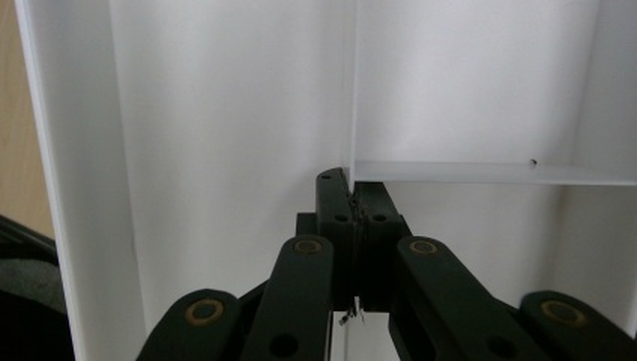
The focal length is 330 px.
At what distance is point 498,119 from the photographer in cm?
16.4

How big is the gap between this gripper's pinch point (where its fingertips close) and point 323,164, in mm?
58

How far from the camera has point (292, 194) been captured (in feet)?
0.567

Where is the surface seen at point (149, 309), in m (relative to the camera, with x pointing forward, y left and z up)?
(0.188, 0.097, -0.075)

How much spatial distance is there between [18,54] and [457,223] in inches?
15.73

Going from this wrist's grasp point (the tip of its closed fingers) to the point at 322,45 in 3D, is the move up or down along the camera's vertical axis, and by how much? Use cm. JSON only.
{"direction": "up", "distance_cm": 7.2}

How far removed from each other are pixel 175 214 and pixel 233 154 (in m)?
0.047

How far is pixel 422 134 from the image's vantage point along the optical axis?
0.165 meters

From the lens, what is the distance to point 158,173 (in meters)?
0.173

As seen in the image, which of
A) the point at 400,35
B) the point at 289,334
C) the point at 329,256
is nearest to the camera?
the point at 289,334

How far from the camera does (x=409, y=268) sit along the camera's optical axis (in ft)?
0.223

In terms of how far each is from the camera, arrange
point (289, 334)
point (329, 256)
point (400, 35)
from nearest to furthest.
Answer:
1. point (289, 334)
2. point (329, 256)
3. point (400, 35)

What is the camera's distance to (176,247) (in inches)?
7.11

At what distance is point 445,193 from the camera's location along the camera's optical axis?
17.0 centimetres

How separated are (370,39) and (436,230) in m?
0.104

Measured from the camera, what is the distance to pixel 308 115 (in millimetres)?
165

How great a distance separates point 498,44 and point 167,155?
0.574 feet

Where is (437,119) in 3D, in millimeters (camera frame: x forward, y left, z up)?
(164, -61, 30)

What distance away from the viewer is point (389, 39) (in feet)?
0.507

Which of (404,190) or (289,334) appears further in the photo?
(404,190)

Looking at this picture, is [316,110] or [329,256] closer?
[329,256]

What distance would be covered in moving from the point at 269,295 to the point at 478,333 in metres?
0.035

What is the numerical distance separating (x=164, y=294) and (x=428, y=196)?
158mm

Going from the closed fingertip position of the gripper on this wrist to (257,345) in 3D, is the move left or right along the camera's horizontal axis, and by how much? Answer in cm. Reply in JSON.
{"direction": "left", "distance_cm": 2.0}

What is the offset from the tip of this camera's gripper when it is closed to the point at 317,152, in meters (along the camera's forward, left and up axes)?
(0.055, 0.010, 0.020)

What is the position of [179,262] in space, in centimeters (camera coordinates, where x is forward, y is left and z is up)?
(18.2, 7.7, -4.7)

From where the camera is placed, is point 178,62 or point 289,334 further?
point 178,62
